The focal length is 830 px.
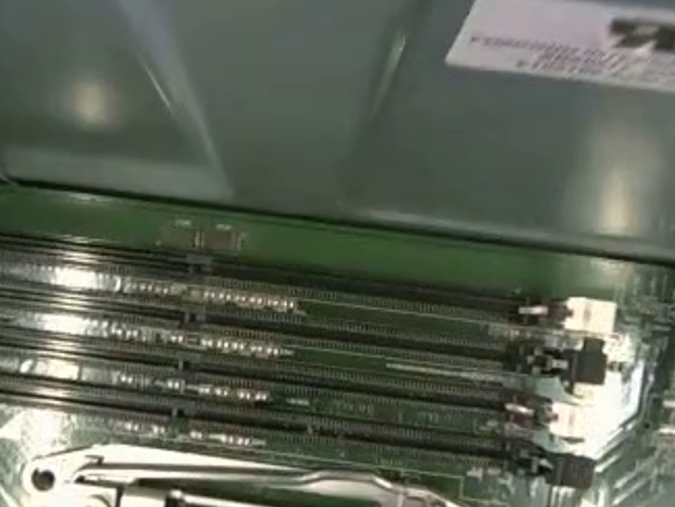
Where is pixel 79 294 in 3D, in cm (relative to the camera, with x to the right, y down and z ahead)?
(-5.6, 0.9, 17.6)

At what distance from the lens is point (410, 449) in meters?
0.177

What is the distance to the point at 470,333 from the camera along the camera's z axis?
179 mm

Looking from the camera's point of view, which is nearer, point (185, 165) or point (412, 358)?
point (185, 165)

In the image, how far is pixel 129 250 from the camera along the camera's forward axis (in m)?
0.177

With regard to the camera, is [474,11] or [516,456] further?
[516,456]

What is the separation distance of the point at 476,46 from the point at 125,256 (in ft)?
0.389

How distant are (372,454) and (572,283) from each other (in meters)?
0.056

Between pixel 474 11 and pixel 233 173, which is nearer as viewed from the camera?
pixel 474 11

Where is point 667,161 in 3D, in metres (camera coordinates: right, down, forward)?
(0.040, -0.011, 0.105)

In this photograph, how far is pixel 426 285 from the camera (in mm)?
180

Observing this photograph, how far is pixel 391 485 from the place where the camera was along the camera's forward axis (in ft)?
0.575

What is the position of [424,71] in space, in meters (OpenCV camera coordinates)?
(0.008, -0.017, 0.083)

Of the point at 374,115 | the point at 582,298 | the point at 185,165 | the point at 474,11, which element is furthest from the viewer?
the point at 582,298

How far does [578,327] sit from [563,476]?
0.106ft

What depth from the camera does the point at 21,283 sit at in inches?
6.89

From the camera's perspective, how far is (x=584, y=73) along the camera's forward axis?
7.8 cm

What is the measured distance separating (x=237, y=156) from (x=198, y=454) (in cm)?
7.3

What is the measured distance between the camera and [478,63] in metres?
0.079

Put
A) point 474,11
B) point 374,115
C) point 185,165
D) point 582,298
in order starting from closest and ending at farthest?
point 474,11 < point 374,115 < point 185,165 < point 582,298

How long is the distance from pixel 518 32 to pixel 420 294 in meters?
0.111

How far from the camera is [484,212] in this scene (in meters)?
0.155

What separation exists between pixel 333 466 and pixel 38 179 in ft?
0.291
